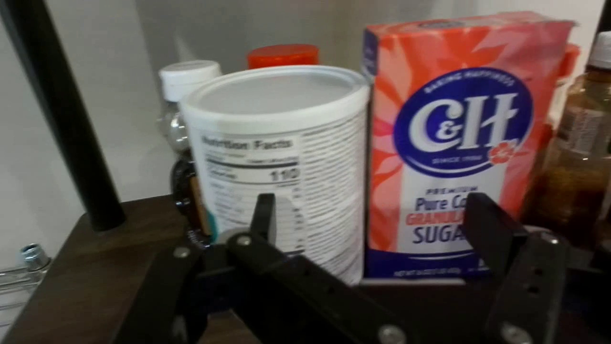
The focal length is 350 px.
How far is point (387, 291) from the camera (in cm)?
9.4
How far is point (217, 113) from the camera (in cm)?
15.7
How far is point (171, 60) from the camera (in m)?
0.42
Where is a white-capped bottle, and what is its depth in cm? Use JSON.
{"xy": [189, 79], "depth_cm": 22.4}
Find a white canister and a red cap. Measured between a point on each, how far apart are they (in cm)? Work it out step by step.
White canister: pixel (287, 181), depth: about 16.6 cm
Red cap: pixel (282, 55), depth: about 24.8 cm
Offset in the image plane: about 8.7 cm
Depth offset = 24.8 - 16.6 = 8.2 cm
Distance = sqrt(offset in the image plane^2 + depth offset^2) = sqrt(8.7^2 + 8.2^2) = 12.0 cm
